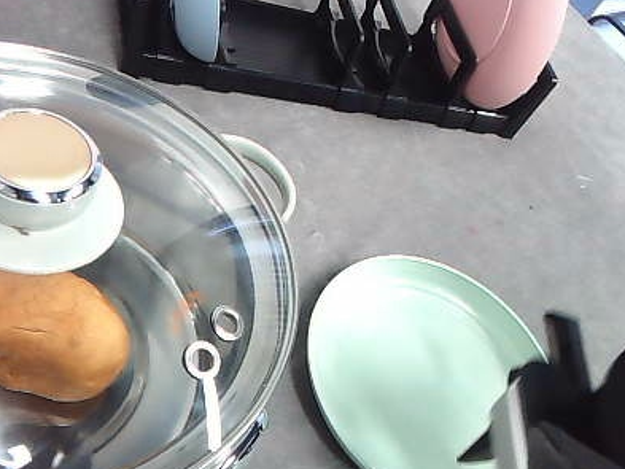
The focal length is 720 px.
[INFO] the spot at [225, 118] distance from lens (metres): 0.622
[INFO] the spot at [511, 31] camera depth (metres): 0.631
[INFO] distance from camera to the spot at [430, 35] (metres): 0.752
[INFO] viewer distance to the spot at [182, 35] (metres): 0.581
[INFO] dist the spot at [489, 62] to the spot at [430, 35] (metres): 0.103
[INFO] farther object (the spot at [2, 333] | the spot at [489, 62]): spot at [489, 62]
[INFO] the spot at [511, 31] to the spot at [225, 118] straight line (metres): 0.257
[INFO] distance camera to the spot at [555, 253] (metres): 0.678
